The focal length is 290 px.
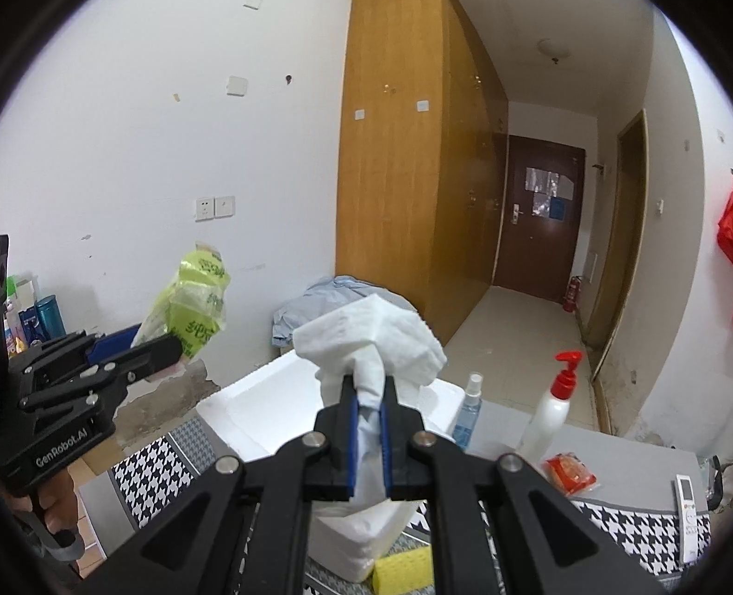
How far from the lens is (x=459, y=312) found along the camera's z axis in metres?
2.219

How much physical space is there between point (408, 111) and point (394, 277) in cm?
87.9

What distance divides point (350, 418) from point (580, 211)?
3851 millimetres

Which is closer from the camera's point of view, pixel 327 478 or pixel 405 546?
pixel 327 478

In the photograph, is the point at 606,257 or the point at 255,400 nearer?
the point at 255,400

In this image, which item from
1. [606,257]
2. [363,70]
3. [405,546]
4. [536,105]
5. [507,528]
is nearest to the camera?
[507,528]

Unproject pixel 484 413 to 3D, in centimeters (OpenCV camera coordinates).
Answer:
(20.0, 19.4, 42.1)

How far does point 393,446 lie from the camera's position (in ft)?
0.252

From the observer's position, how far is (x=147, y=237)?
755 mm

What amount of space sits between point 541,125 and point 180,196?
150.91 inches

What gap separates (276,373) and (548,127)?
3979mm

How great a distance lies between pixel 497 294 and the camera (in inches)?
128.64

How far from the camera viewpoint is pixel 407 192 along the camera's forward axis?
1317 millimetres

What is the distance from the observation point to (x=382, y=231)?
1458 millimetres

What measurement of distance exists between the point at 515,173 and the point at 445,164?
2.487m

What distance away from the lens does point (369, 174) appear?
1.396 metres

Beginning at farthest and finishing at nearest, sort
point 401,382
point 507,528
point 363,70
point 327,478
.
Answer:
point 363,70 → point 401,382 → point 327,478 → point 507,528

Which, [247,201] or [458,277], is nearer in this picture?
[247,201]

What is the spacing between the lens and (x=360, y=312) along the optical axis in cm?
11.9

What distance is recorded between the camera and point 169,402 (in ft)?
3.058

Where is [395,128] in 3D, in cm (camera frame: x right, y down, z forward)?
(14.2, -84.9, 123.7)

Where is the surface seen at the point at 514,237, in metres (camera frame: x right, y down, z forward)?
(1.907, -0.792, 3.258)

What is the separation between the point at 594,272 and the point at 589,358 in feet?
3.233
